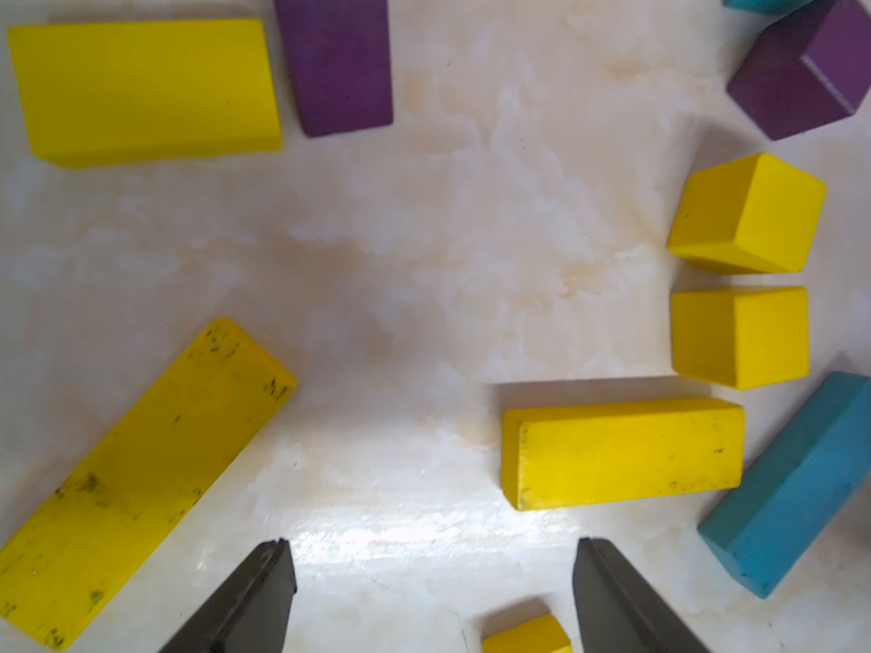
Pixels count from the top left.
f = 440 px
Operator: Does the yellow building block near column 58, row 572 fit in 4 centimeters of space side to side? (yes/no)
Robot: Yes.
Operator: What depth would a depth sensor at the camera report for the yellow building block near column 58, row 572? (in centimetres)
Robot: 11.7 centimeters.
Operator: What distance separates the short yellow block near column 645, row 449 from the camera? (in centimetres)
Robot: 15.4 centimeters.
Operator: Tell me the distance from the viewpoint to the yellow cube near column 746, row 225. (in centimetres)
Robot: 14.1 centimeters.
